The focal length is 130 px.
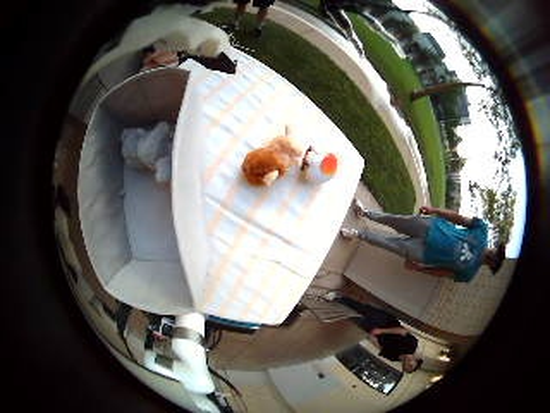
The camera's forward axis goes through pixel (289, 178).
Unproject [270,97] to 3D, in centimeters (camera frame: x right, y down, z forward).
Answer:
(-4.3, -26.1, 30.8)

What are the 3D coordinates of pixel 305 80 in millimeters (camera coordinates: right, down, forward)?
(224, -1310, 1214)

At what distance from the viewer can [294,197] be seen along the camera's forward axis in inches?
13.62

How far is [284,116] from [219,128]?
0.176 meters

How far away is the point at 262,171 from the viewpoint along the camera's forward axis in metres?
0.239

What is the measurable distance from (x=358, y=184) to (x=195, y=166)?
1.766 meters

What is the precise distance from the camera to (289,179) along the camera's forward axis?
0.339 metres

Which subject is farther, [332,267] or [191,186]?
[332,267]

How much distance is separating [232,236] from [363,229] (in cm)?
191.6

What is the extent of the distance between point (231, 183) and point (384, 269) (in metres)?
1.834

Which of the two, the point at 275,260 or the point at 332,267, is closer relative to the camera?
the point at 275,260

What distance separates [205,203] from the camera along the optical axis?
25.7 centimetres

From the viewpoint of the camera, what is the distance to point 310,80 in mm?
1237

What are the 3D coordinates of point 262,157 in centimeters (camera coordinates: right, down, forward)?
(-4.6, -6.3, 23.9)

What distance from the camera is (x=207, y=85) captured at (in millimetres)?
235

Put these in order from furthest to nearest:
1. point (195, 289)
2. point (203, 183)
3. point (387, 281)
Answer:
point (387, 281)
point (203, 183)
point (195, 289)

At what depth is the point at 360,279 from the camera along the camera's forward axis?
131.0 cm

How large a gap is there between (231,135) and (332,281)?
197.2 cm

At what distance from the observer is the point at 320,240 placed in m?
0.387

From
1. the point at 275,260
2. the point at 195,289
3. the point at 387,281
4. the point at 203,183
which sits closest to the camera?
the point at 195,289

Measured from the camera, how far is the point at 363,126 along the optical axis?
61.94 inches

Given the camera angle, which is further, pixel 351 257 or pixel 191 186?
pixel 351 257

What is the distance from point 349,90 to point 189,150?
223.6 cm
